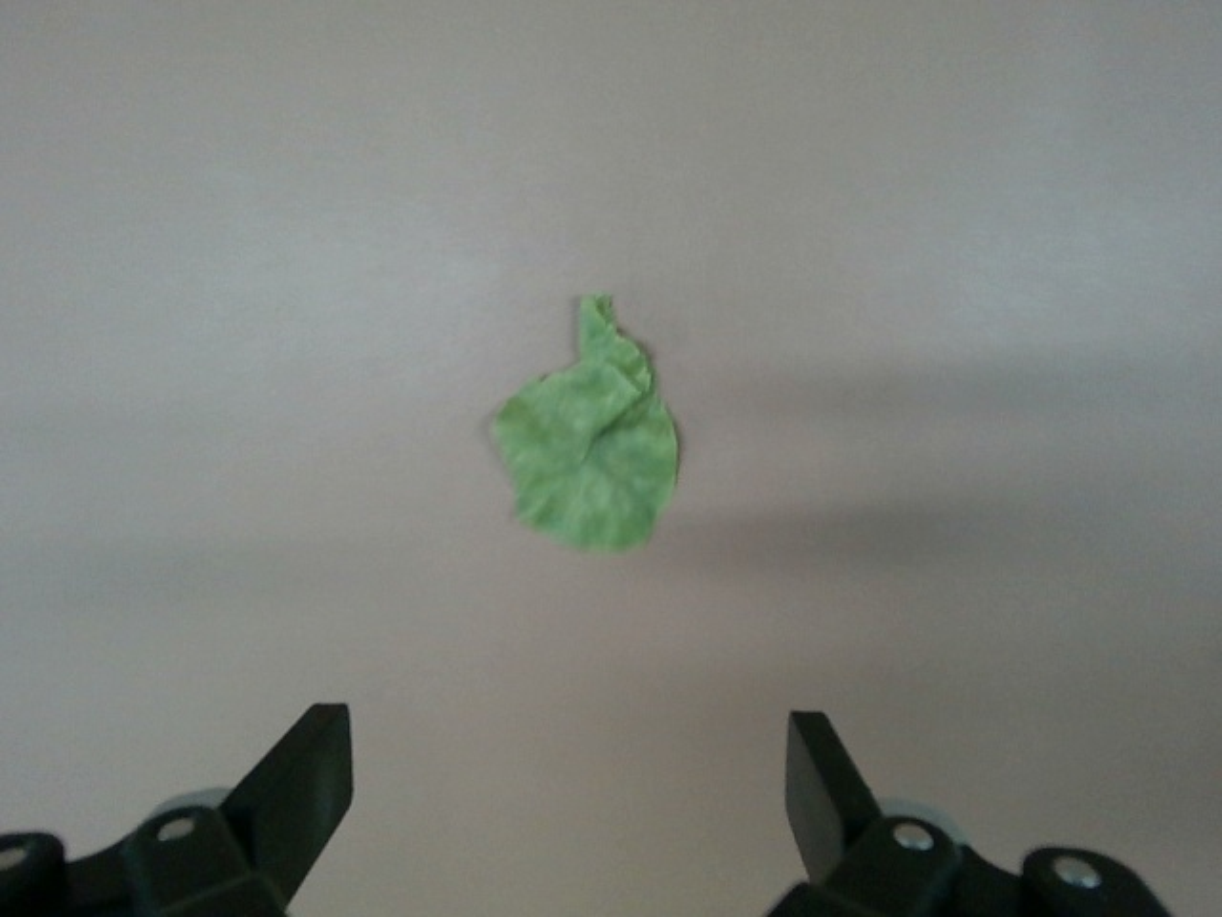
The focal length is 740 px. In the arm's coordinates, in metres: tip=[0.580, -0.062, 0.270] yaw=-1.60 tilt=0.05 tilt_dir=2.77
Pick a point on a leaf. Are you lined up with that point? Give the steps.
Leaf: pixel (587, 444)
Where the gripper would land: (607, 511)
Error right in the image ~ -0.010 m
Error up in the image ~ 0.040 m
Image right, in the arm's axes = (cos(yaw), sin(yaw)) = (cos(-1.60), sin(-1.60)) = (-0.029, -1.000)
Image up, in the arm's axes = (-sin(yaw), cos(yaw)) = (1.000, -0.029)
Move = error right * image right + error up * image up = -0.010 * (-0.029, -1.000) + 0.040 * (1.000, -0.029) = (0.040, 0.009) m
Goal = tip + move = (0.580, -0.062) + (0.040, 0.009) = (0.620, -0.053) m
Length of the move = sqrt(0.040**2 + 0.009**2) = 0.041 m
Lined up (within 0.02 m)? 0.041 >= 0.02, so no
